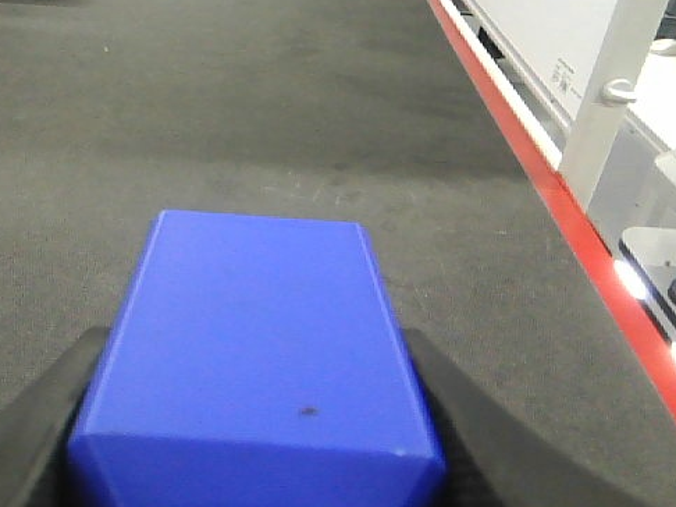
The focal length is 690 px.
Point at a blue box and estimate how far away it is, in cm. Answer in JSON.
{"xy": [251, 286], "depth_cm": 11.3}
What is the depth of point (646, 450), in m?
0.391
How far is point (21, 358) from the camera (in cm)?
41.3
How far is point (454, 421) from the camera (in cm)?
9.1
